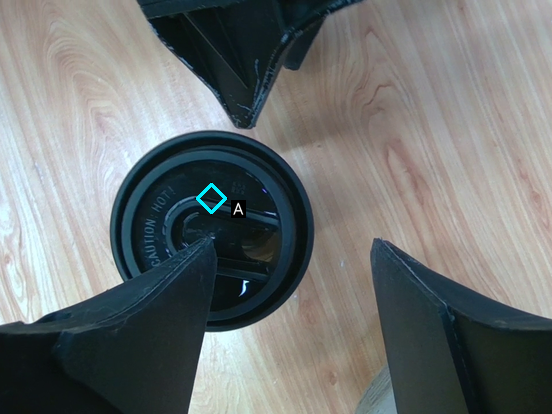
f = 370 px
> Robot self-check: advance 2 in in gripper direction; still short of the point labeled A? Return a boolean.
False
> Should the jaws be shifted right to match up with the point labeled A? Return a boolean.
False
